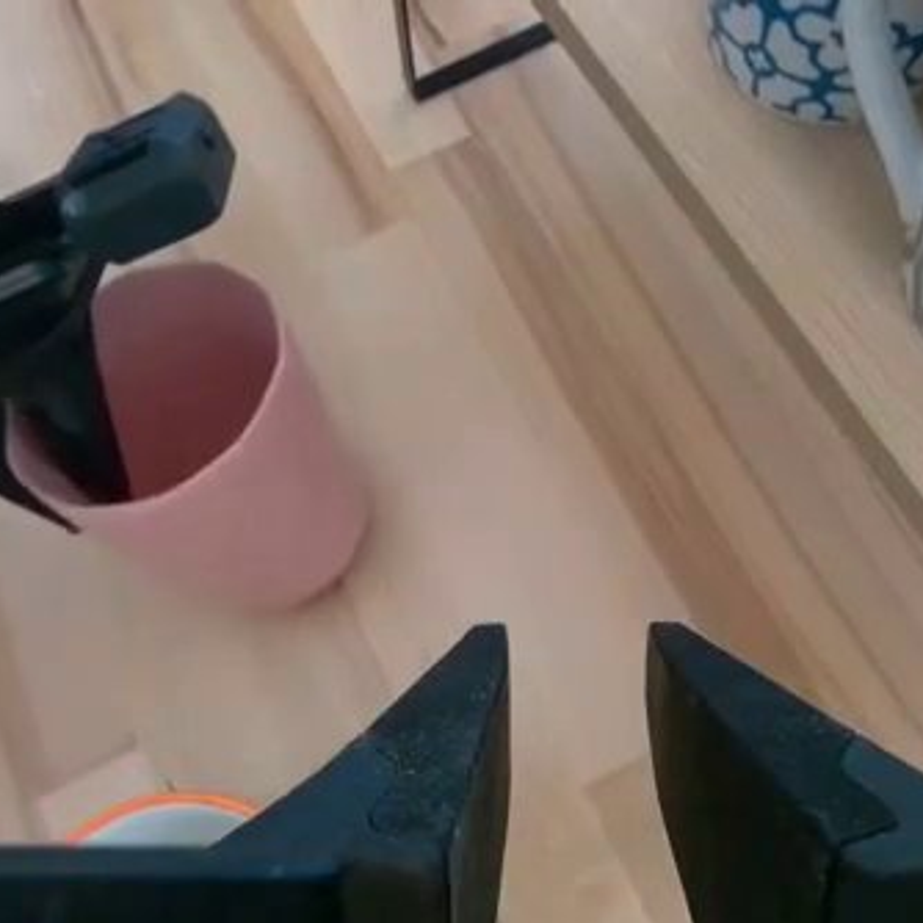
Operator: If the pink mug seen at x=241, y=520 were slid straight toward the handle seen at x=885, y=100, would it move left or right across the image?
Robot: right
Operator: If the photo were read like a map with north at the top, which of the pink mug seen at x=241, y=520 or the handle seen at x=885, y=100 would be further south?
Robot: the pink mug
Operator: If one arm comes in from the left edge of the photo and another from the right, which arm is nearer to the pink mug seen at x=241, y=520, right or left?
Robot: left
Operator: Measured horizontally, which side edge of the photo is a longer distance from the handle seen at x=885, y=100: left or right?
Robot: left
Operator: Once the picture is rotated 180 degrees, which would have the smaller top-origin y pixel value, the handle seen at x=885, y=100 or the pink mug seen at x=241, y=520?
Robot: the pink mug
